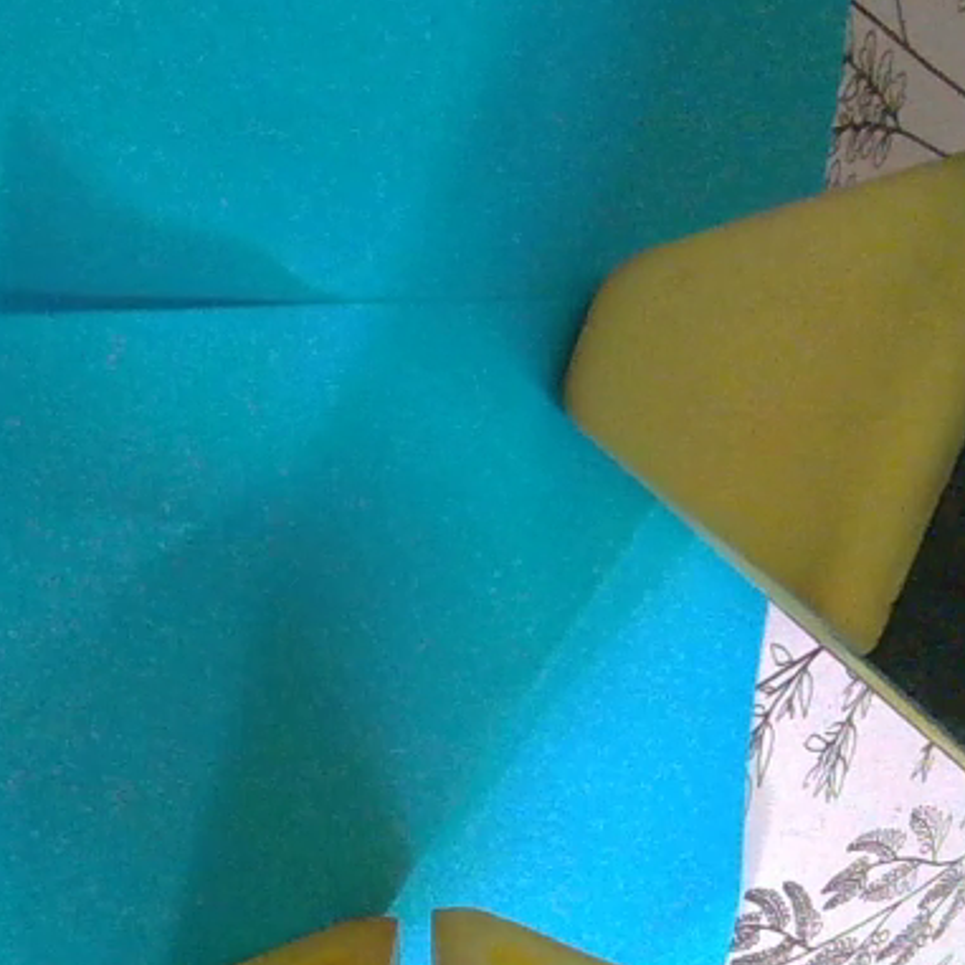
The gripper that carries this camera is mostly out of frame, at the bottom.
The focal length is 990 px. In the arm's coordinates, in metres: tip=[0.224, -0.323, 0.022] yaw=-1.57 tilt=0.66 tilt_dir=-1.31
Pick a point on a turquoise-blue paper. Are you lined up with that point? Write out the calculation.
Turquoise-blue paper: pixel (297, 634)
Spot straight below the gripper: (381, 930)
Gap right in the picture ≈ -0.008 m
Gap up in the picture ≈ 0.034 m
Picture right, in the arm's axes = (cos(yaw), sin(yaw)) = (cos(-1.57), sin(-1.57)) = (0.001, -1.000)
Picture up, in the arm's axes = (-sin(yaw), cos(yaw)) = (1.000, 0.001)
Move = gap right × picture right + gap up × picture up = -0.008 × (0.001, -1.000) + 0.034 × (1.000, 0.001) = (0.034, 0.008) m
Goal = tip + move = (0.224, -0.323) + (0.034, 0.008) = (0.258, -0.315) m
Length of the move = √(0.034² + 0.008²) = 0.035 m
Lined up (within 0.02 m)? 0.035 ≥ 0.02, so no
